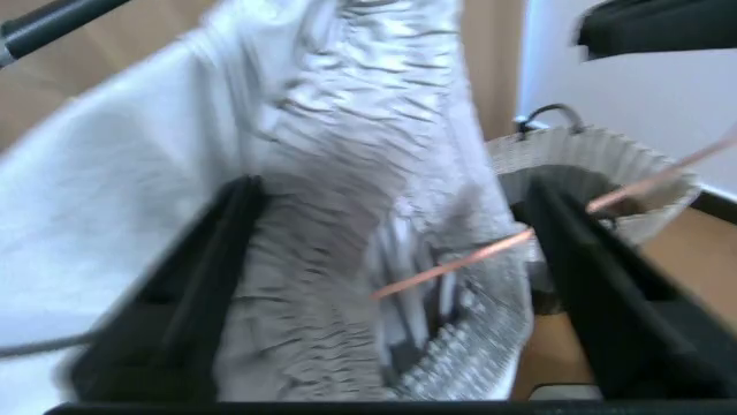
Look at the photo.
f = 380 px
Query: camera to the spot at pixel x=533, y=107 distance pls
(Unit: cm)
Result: 127 cm
